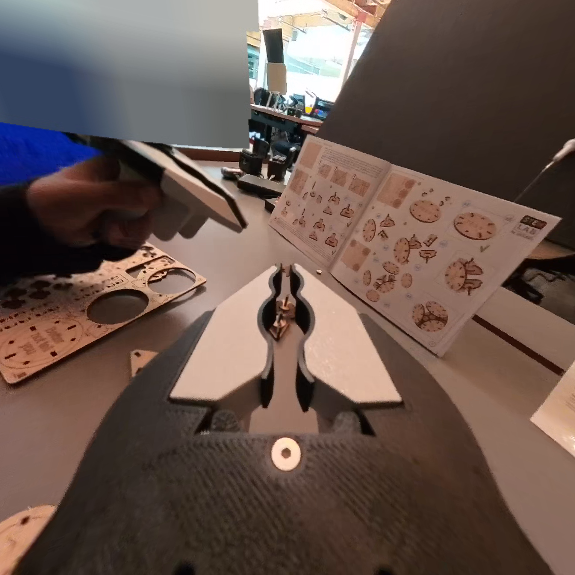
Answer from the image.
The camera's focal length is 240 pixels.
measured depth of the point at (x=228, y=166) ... 78.0 centimetres
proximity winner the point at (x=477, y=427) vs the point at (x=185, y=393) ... the point at (x=185, y=393)
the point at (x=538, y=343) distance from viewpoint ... 33.5 centimetres
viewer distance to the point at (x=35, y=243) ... 20.6 centimetres
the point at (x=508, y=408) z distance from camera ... 24.2 centimetres
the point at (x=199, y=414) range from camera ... 6.1 centimetres
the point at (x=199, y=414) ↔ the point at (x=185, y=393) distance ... 0.8 centimetres
